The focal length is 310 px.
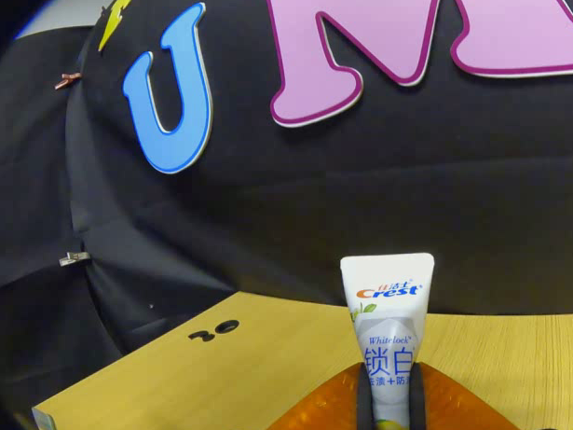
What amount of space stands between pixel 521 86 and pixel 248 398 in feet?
1.613

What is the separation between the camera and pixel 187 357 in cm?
48.2

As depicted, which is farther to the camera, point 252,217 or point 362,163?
point 252,217

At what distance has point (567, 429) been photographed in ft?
0.310

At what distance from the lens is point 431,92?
23.1 centimetres

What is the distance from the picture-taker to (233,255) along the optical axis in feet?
1.975

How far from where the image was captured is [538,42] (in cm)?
14.5

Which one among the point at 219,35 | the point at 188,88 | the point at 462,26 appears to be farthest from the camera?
the point at 188,88

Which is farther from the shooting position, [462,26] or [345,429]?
[462,26]

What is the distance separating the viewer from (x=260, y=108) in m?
0.360

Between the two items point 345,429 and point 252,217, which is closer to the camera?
point 345,429

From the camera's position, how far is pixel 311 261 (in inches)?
18.11

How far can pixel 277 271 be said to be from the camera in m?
0.543

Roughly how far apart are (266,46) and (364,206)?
10.04 inches

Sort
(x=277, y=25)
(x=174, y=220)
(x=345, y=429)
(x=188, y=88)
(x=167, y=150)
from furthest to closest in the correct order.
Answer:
1. (x=174, y=220)
2. (x=167, y=150)
3. (x=188, y=88)
4. (x=277, y=25)
5. (x=345, y=429)

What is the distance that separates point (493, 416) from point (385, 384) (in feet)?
0.164

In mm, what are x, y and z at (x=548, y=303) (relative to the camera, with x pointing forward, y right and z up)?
(239, 300, -121)

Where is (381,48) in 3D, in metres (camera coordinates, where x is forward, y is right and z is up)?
(0.238, 0.075, 0.182)

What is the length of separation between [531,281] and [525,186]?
0.442 ft

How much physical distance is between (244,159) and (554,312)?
478mm

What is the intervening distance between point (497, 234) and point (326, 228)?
0.709 ft

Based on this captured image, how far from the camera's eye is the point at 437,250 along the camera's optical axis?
308mm

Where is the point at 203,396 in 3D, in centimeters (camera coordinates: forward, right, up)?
(34.8, -14.5, -28.0)
